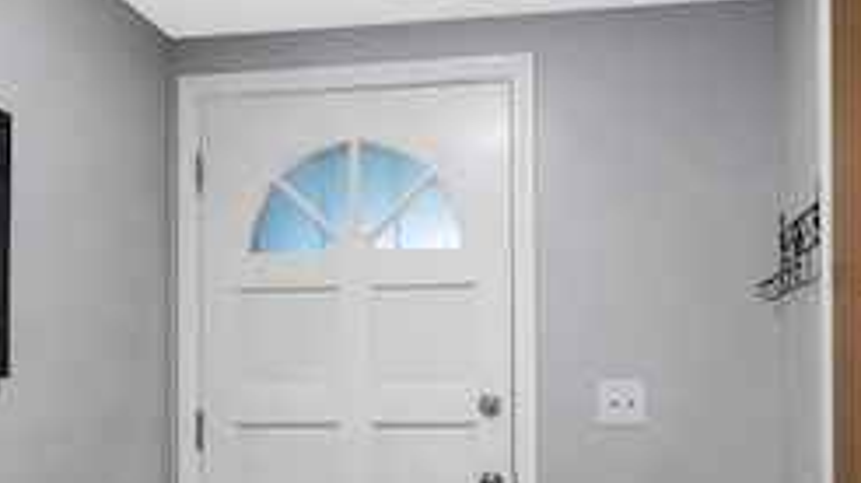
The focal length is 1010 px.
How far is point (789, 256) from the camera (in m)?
2.53
